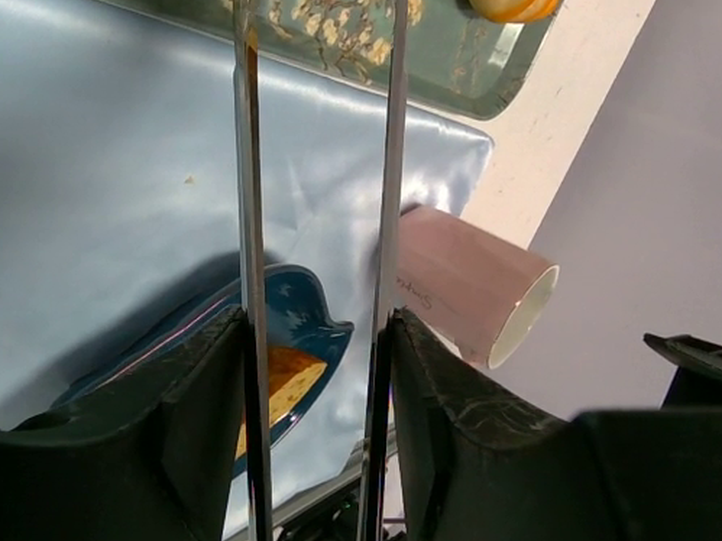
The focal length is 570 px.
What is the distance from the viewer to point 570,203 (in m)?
0.78

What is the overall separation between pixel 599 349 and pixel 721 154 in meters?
0.28

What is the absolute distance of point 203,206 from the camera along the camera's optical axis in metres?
0.26

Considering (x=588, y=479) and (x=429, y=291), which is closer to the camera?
(x=588, y=479)

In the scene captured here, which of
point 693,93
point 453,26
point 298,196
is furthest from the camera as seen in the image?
point 693,93

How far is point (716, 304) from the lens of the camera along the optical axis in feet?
2.29

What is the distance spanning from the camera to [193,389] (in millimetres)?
100

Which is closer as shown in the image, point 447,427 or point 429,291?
point 447,427

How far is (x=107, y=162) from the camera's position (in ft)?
0.70

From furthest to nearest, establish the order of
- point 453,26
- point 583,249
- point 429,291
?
point 583,249 > point 429,291 > point 453,26

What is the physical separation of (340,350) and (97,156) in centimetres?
22.3

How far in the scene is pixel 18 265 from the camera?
8.10 inches

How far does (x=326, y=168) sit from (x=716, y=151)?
0.58 metres

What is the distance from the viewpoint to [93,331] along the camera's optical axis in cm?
25.2

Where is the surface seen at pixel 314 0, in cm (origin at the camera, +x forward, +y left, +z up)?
(24.7, 2.1, 12.0)

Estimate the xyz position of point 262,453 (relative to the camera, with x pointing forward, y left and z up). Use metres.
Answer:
(0.148, 0.026, -0.048)

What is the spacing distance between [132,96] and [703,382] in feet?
1.21

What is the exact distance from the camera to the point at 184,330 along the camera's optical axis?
261mm

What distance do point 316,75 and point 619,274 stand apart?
60.8 centimetres

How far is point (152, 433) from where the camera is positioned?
0.08 metres

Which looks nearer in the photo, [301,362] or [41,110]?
[41,110]

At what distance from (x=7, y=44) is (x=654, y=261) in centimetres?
74.2

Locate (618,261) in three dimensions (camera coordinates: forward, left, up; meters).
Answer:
(0.750, -0.335, 0.013)
